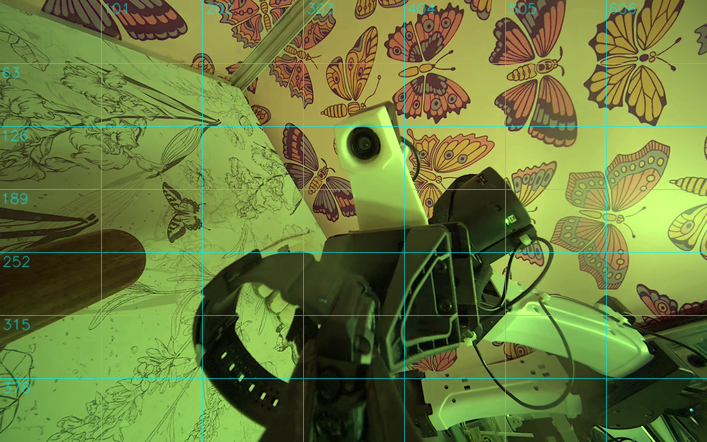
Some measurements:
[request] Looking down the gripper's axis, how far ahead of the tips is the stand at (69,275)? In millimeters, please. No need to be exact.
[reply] Moving straight along its axis, the tool tip reaches the level of the stand at (69,275) after 77 mm.
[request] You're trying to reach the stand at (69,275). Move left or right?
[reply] The stand at (69,275) lies to the gripper's left.
